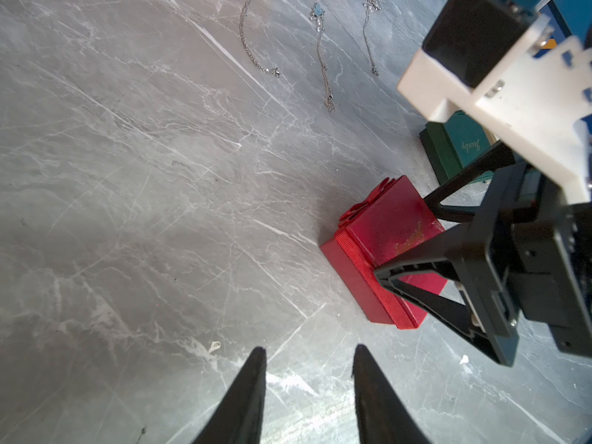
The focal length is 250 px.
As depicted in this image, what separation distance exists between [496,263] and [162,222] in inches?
7.91

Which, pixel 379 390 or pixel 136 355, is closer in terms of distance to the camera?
pixel 379 390

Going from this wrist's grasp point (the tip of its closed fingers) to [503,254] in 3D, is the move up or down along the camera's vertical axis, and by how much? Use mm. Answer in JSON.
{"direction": "up", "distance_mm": 36}

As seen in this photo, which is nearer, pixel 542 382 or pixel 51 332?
pixel 51 332

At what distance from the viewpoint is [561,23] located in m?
0.521

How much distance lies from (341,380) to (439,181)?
0.821ft

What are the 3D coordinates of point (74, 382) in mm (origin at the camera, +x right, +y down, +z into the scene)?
(-124, 84, 150)

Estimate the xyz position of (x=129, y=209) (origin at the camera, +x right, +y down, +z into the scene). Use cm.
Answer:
(-11.6, -0.9, 18.3)

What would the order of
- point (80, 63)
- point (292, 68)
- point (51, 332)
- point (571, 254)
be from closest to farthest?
point (571, 254), point (51, 332), point (80, 63), point (292, 68)

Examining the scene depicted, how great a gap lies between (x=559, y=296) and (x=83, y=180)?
0.880ft

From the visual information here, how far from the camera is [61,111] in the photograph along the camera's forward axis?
0.607ft

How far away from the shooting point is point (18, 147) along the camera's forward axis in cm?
17.1

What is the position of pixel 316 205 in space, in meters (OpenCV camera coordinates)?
(0.020, -0.015, 0.238)

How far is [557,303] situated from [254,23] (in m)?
0.333

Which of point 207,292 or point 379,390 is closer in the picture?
point 379,390

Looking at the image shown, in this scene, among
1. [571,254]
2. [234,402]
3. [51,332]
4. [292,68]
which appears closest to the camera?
[234,402]

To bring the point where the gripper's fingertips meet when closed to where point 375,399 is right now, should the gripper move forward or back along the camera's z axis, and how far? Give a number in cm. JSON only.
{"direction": "back", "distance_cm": 2.6}

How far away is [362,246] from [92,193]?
190 mm

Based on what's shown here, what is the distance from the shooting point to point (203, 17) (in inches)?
9.90

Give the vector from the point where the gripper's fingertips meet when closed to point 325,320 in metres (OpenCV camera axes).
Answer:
(0.019, 0.029, 0.114)

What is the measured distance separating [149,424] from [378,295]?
16.7 cm

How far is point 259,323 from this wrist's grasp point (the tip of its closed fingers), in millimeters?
104

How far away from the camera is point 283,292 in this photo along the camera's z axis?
0.204 meters

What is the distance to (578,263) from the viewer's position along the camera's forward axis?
9.5 cm

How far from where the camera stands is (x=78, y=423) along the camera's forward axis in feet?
0.481

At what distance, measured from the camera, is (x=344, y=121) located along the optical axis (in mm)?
282

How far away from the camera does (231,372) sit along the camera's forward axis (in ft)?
0.581
